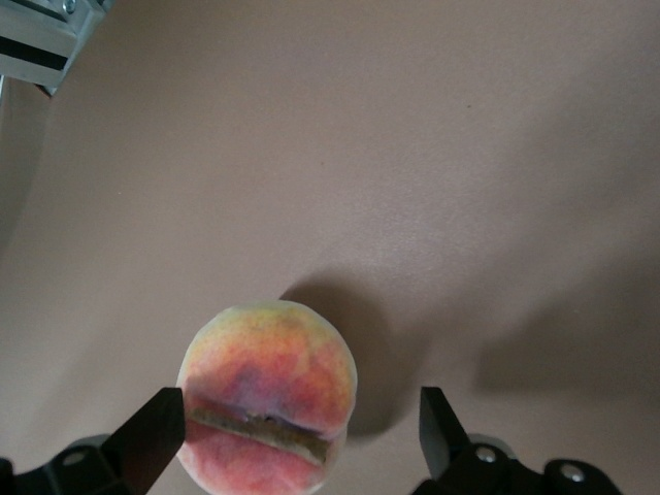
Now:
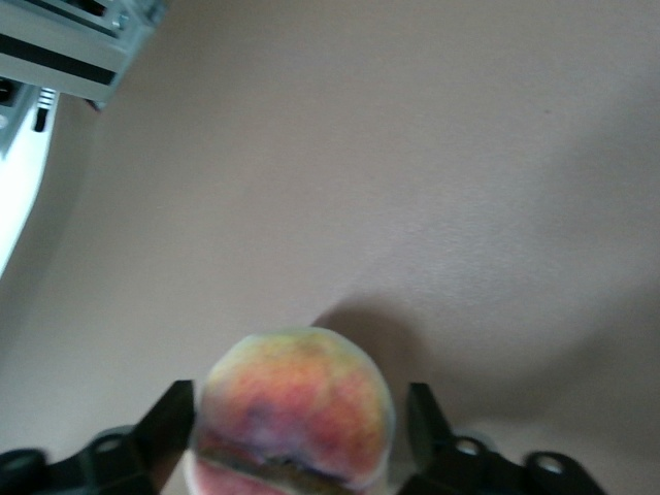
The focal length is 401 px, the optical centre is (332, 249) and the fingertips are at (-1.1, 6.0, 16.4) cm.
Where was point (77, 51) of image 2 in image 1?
[26, 35]
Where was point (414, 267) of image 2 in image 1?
[361, 243]
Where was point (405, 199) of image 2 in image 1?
[352, 183]
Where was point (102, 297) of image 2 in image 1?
[64, 281]
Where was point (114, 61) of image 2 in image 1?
[65, 45]
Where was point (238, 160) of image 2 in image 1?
[195, 147]
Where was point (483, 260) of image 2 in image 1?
[418, 235]
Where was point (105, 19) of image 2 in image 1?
[53, 2]
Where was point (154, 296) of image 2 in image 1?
[118, 278]
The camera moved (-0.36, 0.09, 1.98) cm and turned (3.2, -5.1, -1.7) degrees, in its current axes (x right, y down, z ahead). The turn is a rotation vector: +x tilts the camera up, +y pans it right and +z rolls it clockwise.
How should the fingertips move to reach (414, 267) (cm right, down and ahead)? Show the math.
Match in image 1: (361, 243)
Lens distortion: small
Without the rotation = (361, 243) rotated by (-3.2, 5.1, 1.7) degrees = (397, 267)
Disparity in x = 397 − 414 = -17 px
Pixels from centre = 397 − 332 = 65 px
Depth = (focal length × move right − pixels from centre × move ahead) / disparity = (401 × (-0.36) − 65 × 1.98) / (-17) = (-144.36 − 128.7) / (-17) = -273.06 / (-17) = 16.1 cm
Right of the camera = (x − centre x) × depth / focal length = (414 − 332) × 16.1 / 401 = 3.3 cm
Down from the camera = (y − centre y) × depth / focal length = (267 − 249) × 16.1 / 401 = 0.7 cm
Offset = (right, down, depth) − fingertips = (3.3, 0.7, 16.1) − (-1.1, 6.0, 16.4) = (4.4, -5.3, -0.3) cm
Would the fingertips close on that exact spot? no
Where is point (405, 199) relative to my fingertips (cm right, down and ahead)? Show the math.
Match in image 1: (352, 183)
Lens distortion: small
Without the rotation = (352, 183) rotated by (-3.2, 5.1, 1.7) degrees = (389, 207)
Disparity in x = 389 − 405 = -16 px
Pixels from centre = 389 − 332 = 57 px
Depth = (focal length × move right − pixels from centre × move ahead) / disparity = (401 × (-0.36) − 57 × 1.98) / (-16) = (-144.36 − 112.86) / (-16) = -257.22 / (-16) = 16.1 cm
Right of the camera = (x − centre x) × depth / focal length = (405 − 332) × 16.1 / 401 = 2.9 cm
Down from the camera = (y − centre y) × depth / focal length = (199 − 249) × 16.1 / 401 = -2.0 cm
Offset = (right, down, depth) − fingertips = (2.9, -2.0, 16.1) − (-1.1, 6.0, 16.4) = (4.0, -8.0, -0.3) cm
Would the fingertips close on that exact spot? no
